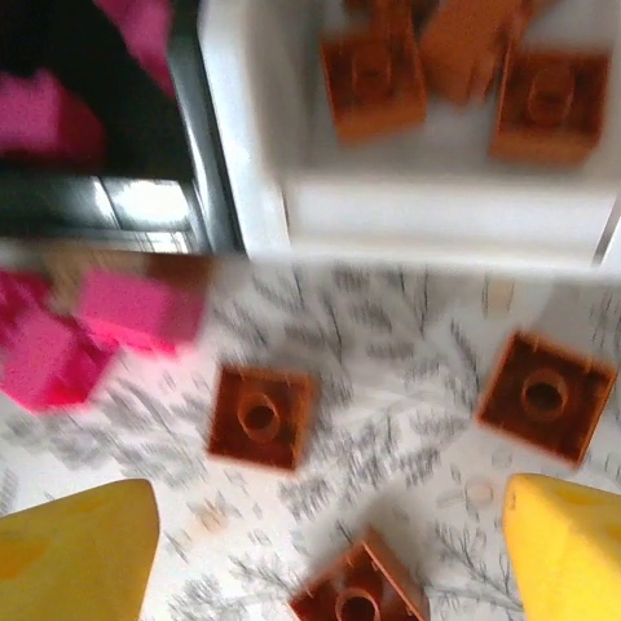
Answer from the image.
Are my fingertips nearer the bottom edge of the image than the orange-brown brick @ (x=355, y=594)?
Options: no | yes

no

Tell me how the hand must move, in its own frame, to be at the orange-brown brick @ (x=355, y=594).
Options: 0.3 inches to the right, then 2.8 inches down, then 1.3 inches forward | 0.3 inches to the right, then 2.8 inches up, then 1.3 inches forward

0.3 inches to the right, then 2.8 inches down, then 1.3 inches forward

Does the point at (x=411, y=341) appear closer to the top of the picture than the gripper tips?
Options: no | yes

yes

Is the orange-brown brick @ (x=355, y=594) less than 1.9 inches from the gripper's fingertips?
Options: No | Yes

No

